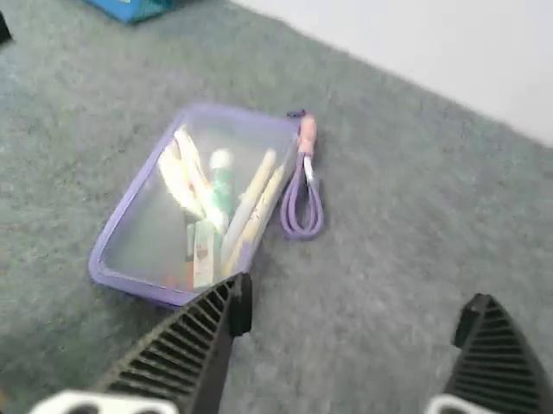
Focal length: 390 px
camera range to the strap near column 301, row 203 (metres): 0.36
closest between the point at column 417, row 63 and the pouch near column 147, row 228: pouch near column 147, row 228
distance from camera to the point at column 468, row 357 (metres): 0.08
measured depth of the point at column 30, row 54 (metres): 0.44
